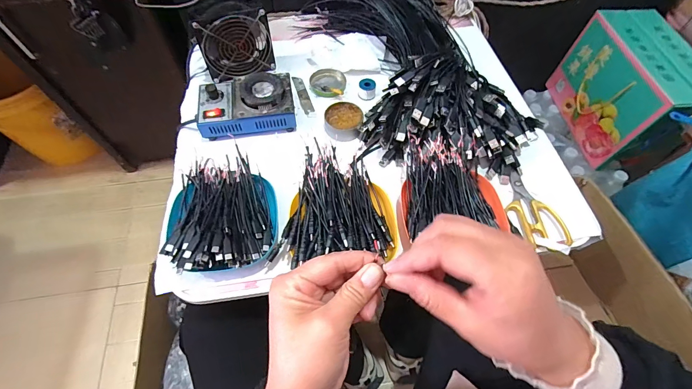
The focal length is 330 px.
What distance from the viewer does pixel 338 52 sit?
24.25 inches

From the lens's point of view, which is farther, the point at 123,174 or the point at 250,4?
the point at 123,174

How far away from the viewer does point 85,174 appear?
3.621ft

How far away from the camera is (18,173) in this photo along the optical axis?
110.0cm

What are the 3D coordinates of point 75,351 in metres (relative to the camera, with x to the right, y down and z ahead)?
(-0.684, 0.397, 0.834)

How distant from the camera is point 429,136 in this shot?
1.605 ft

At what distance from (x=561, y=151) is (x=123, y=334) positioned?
1.277m

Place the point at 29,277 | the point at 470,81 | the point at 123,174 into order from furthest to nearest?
the point at 123,174, the point at 29,277, the point at 470,81

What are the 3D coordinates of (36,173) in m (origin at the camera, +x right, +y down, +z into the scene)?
(-1.036, -0.072, 1.105)

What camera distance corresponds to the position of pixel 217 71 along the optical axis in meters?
0.587

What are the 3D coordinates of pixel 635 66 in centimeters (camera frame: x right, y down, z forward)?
(64.0, -28.2, 72.7)

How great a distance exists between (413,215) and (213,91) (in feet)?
1.190

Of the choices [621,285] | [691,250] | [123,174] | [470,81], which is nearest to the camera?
[470,81]

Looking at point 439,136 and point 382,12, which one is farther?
point 382,12

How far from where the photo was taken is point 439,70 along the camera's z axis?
1.663ft

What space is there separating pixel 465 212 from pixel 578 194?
22.1 centimetres

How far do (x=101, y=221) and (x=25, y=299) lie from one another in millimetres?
272

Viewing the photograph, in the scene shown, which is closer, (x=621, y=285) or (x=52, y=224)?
(x=621, y=285)

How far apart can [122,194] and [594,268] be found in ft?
4.344

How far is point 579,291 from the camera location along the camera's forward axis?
0.766m

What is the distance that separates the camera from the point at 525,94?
3.271 feet

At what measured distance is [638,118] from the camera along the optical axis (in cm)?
73.4

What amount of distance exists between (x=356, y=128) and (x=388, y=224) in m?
0.175
